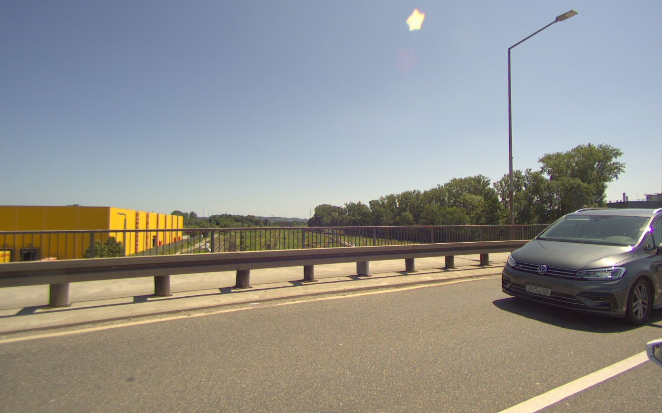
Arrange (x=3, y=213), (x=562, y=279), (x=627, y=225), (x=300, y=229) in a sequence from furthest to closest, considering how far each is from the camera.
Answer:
(x=3, y=213) > (x=300, y=229) > (x=627, y=225) > (x=562, y=279)

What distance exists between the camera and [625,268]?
4915 millimetres

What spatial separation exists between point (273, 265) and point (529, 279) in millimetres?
4385

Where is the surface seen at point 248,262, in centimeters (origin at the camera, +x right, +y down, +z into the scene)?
(-149, 89, 595)

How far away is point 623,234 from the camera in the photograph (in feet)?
23.4

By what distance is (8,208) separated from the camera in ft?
246

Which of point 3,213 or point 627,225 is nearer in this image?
point 627,225

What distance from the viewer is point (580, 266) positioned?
5.04 metres

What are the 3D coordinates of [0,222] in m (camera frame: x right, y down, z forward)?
(-73.20, 2.82, 74.50)

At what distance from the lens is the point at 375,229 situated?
10.9m

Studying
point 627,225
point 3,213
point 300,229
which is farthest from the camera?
point 3,213

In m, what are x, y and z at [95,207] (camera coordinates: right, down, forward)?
(-55.81, -0.30, 79.66)

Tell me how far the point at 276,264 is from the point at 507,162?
1235 cm

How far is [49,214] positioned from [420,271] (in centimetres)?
9575

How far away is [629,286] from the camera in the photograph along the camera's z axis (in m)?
4.75

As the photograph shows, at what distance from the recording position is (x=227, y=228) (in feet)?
28.6

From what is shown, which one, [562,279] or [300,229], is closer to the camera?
[562,279]

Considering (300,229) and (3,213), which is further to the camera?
(3,213)

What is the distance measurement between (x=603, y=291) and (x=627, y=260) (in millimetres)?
517

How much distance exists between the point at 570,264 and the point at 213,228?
7.42 metres

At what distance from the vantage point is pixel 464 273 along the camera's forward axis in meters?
7.91

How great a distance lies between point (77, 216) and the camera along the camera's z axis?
7840 centimetres

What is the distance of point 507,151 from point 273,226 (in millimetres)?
10938
